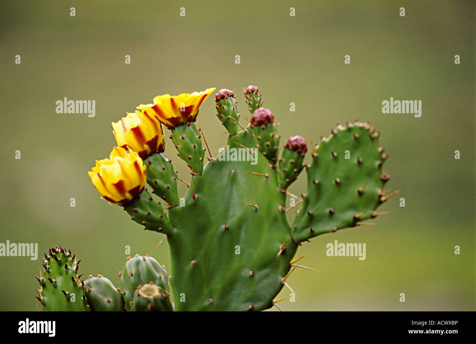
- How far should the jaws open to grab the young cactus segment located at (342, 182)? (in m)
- Roughly 0.06 meters.
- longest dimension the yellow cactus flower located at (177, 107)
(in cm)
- I'd guess 7 centimeters.
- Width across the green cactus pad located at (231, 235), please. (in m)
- I'd say 0.10 meters.
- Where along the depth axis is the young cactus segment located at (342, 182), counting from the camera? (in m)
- The camera is 0.54 meters from the young cactus segment located at (342, 182).
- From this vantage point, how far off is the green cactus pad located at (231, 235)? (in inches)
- I'd say 23 inches.
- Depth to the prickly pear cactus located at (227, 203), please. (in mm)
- About 596 millimeters.
